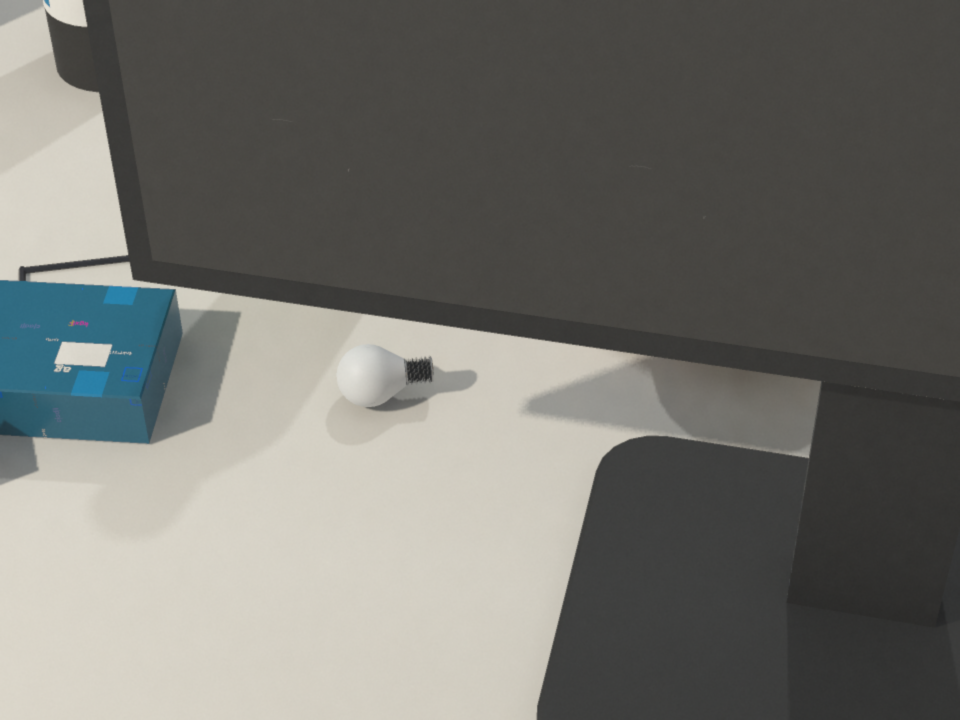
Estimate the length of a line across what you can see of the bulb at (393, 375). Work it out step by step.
Actual size ≈ 4.1 cm
Endpoints: (337, 375), (433, 375)
Apparent size = 433 - 337 = 96 px
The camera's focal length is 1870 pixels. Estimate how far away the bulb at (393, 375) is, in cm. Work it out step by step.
Depth = focal length × actual size / apparent size = 1870 × 4.1 / 96 = 79.9 cm
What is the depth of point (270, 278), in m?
0.636
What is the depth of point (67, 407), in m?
0.769
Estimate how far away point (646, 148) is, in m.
0.563
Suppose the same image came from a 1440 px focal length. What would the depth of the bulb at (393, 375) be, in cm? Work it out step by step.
Depth = focal length × actual size / apparent size = 1440 × 4.1 / 96 = 61.5 cm
